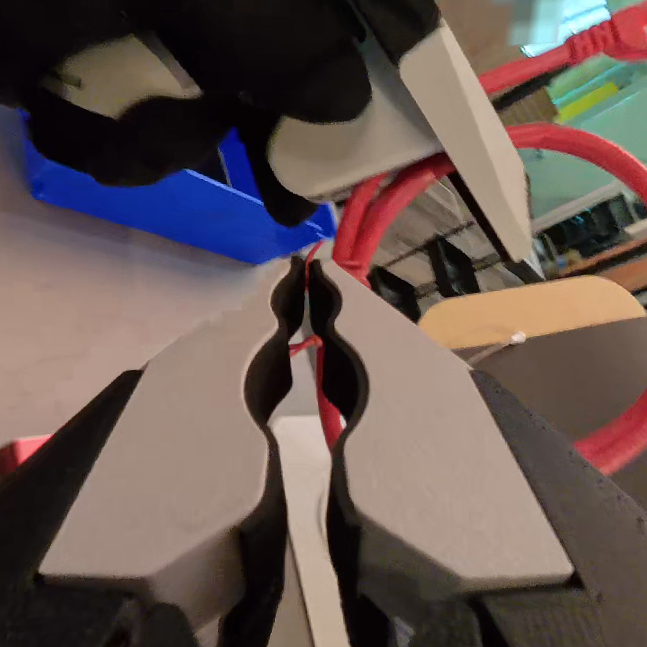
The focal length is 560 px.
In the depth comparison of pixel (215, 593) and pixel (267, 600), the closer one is pixel (215, 593).
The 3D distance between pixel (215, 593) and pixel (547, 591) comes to 39 mm.
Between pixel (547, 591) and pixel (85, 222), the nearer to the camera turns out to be pixel (547, 591).
